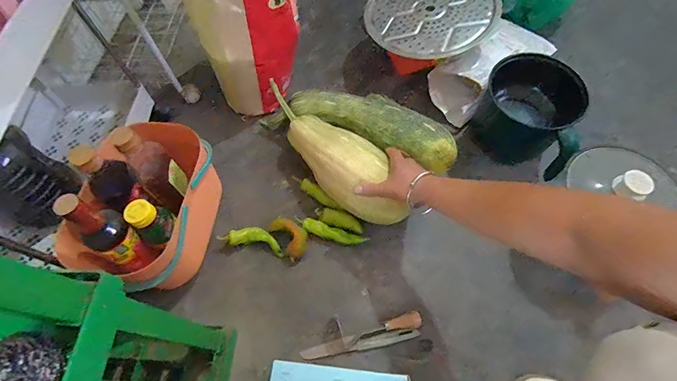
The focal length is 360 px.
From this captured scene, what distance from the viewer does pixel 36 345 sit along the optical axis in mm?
266

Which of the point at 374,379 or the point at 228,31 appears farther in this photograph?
the point at 228,31

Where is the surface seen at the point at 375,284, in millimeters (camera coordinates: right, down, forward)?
(65, 166, 644)

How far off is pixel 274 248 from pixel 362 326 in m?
0.205

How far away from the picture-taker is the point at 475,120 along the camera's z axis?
2.349 ft

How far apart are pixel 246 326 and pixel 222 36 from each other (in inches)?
20.43

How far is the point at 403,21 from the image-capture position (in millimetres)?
757

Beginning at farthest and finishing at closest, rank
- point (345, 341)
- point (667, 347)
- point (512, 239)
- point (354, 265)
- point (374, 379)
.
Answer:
point (354, 265) > point (345, 341) > point (374, 379) > point (512, 239) > point (667, 347)

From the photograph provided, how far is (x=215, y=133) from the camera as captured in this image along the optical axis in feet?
2.666

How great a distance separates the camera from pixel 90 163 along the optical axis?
0.516 m

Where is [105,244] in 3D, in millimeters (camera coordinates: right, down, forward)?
(-342, 79, 536)

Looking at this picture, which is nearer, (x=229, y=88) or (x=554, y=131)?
(x=554, y=131)

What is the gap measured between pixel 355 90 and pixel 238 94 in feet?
0.913

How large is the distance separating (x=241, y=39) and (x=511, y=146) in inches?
21.54

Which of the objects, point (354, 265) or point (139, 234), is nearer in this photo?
point (139, 234)

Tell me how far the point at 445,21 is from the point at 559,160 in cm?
35.2

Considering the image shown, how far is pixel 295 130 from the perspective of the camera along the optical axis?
700 mm

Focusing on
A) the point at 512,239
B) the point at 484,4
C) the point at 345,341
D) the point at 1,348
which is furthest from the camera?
the point at 484,4

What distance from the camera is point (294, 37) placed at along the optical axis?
2.422 feet

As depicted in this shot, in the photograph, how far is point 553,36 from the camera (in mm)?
901

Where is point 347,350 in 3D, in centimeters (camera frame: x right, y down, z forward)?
(1.5, 25.8, 58.7)

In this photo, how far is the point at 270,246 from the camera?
2.175ft

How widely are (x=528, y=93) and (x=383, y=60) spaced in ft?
1.035
